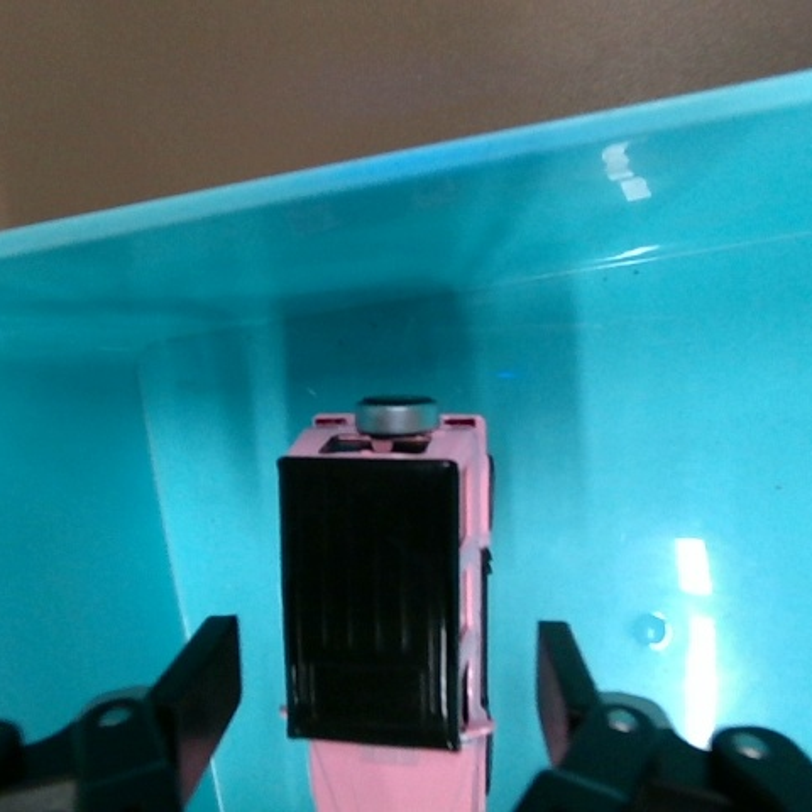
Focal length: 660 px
**What's the left-right and up-down distance between where the gripper is pointing and the turquoise bin at (696, 303)?
A) 86 millimetres left / 87 millimetres up B) 86 millimetres left / 87 millimetres down C) 86 millimetres right / 87 millimetres up D) 86 millimetres right / 87 millimetres down**
C

**how far till the fingertips are even with the turquoise bin at (696, 303)
A) 34 millimetres B) 9 millimetres C) 17 millimetres D) 66 millimetres**
A

